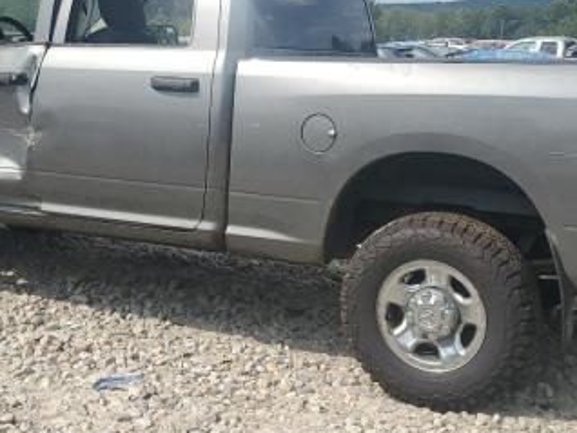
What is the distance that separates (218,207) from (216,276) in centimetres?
151

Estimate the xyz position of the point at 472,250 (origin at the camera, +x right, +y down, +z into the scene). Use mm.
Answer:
(772, 144, 3634)

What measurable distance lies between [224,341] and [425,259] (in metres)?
1.33

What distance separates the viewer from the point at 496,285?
3.60 meters

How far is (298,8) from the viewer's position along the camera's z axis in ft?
15.3

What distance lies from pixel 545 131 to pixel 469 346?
3.23 ft

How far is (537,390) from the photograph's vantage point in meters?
4.06

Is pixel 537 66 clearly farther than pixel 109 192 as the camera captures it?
No

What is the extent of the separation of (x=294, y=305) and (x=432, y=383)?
1.55m

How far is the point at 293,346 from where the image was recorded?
455cm

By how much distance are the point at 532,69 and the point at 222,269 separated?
112 inches

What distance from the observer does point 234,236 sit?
4203mm

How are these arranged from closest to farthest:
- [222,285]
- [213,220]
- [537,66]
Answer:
[537,66] < [213,220] < [222,285]

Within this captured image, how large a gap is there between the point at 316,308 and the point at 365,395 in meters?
1.19

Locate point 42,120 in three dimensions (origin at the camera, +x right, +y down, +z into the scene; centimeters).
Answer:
(-130, -51, 457)

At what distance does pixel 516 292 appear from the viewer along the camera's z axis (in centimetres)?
360

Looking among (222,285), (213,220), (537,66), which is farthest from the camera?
(222,285)

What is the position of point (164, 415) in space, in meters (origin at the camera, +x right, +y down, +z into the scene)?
(-0.53, 0.85, 3.72)

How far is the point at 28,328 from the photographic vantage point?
4666 millimetres

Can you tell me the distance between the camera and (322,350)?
4520 millimetres

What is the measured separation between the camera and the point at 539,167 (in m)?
3.50

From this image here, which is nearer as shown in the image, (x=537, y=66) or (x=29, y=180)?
(x=537, y=66)
